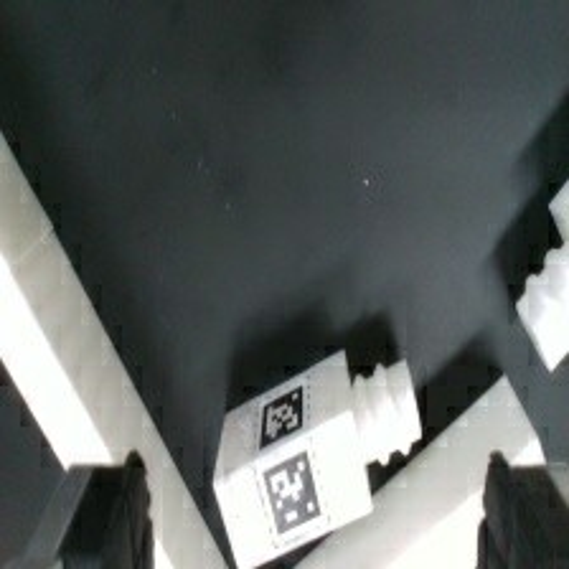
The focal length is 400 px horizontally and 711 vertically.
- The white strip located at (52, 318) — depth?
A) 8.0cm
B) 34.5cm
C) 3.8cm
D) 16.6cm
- D
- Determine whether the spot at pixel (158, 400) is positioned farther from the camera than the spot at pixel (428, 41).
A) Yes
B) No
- A
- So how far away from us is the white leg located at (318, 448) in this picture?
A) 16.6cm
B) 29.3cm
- A
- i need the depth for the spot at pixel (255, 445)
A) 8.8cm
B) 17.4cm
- B
